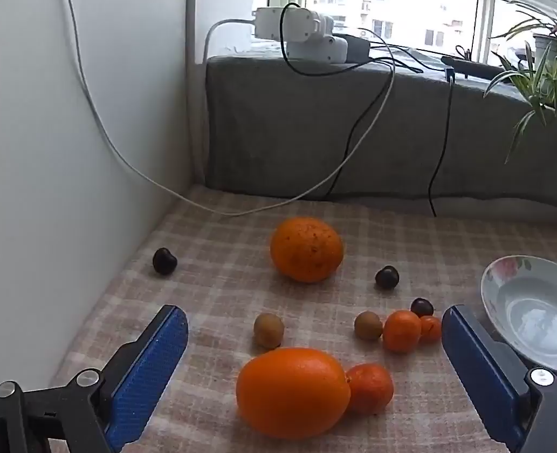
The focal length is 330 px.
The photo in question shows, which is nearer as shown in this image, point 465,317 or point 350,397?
point 465,317

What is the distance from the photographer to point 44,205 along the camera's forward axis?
0.224 m

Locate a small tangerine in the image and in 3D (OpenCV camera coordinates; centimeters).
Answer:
(371, 387), at (6.2, 11.2, 20.4)

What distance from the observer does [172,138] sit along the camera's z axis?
1.439 ft

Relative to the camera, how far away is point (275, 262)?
0.337 m

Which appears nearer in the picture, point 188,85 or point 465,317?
point 465,317

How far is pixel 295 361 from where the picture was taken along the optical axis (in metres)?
0.194

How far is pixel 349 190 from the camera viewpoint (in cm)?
47.8

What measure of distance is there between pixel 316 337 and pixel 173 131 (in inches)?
13.03

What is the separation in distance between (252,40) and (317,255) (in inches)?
16.51

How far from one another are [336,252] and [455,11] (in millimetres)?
1131

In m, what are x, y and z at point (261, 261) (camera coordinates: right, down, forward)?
(-0.019, 0.039, 0.370)

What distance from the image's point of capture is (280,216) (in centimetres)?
44.8

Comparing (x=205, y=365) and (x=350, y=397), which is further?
(x=205, y=365)

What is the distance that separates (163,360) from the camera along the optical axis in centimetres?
9.5

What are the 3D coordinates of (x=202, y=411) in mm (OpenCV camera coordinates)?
(-60, 137, 216)

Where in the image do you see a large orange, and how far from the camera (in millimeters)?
(293, 392), 178 millimeters

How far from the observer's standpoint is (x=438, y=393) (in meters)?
0.221

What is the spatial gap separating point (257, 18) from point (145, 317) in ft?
1.423
